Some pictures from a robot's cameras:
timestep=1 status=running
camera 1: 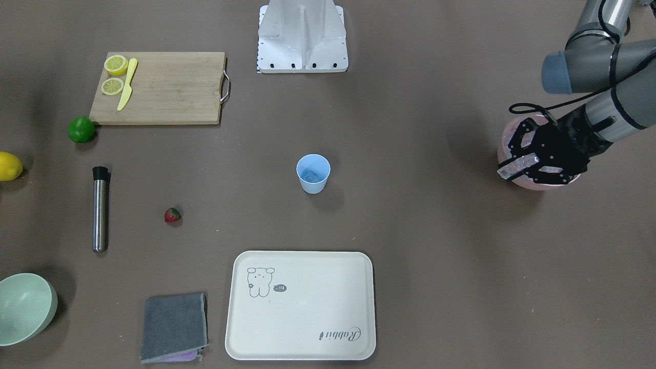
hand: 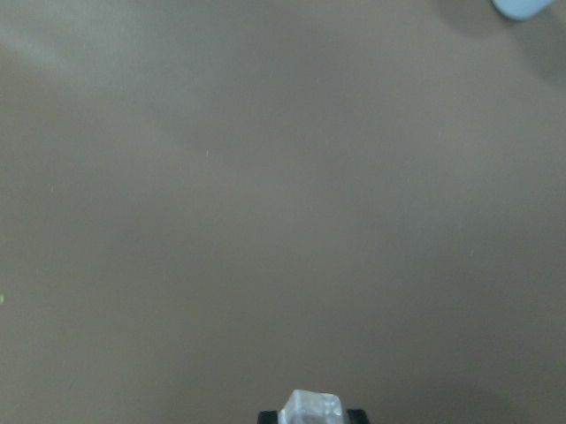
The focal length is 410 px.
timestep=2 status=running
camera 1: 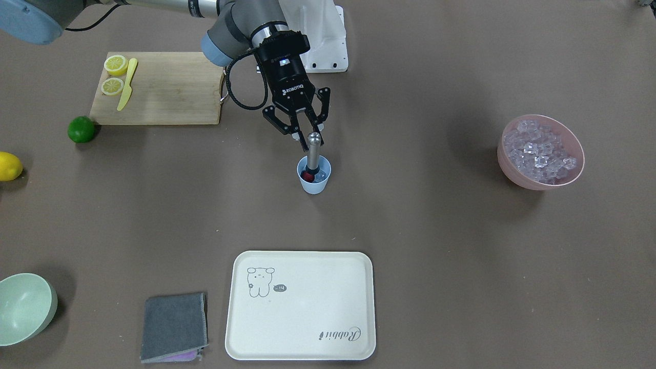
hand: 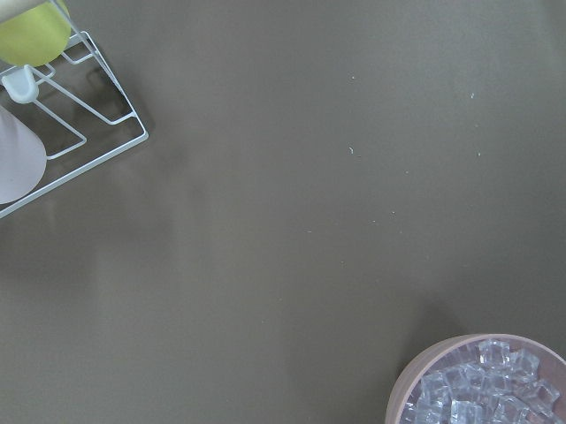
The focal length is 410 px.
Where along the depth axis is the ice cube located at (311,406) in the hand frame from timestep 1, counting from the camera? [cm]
16.3 centimeters
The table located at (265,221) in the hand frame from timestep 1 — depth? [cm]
34.3 centimeters
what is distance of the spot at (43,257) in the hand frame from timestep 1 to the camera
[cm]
30.5 centimeters
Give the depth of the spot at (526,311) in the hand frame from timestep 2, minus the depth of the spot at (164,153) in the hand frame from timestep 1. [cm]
13.4 centimeters
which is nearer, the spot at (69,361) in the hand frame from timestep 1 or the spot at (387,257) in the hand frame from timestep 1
The spot at (69,361) in the hand frame from timestep 1
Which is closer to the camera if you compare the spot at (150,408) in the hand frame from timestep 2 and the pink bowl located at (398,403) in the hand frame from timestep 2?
The pink bowl located at (398,403) in the hand frame from timestep 2
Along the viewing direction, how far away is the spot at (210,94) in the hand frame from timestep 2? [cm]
45.9 centimeters
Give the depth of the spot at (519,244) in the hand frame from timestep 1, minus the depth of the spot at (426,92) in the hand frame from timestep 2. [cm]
-10.6 centimeters
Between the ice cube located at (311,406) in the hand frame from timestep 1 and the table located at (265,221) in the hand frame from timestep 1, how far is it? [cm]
19.5 centimeters
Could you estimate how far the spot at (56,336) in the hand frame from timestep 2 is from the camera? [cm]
41.7 centimeters
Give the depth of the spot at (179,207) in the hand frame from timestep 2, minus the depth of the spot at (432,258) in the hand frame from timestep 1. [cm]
8.2 centimeters
